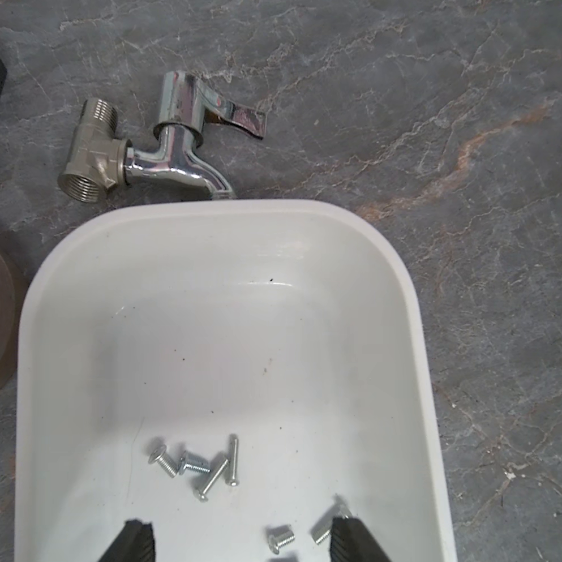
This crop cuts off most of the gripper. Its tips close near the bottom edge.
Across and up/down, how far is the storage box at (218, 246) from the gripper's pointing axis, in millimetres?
left by 9 mm, up by 38 mm

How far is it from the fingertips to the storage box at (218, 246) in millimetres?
~126 mm

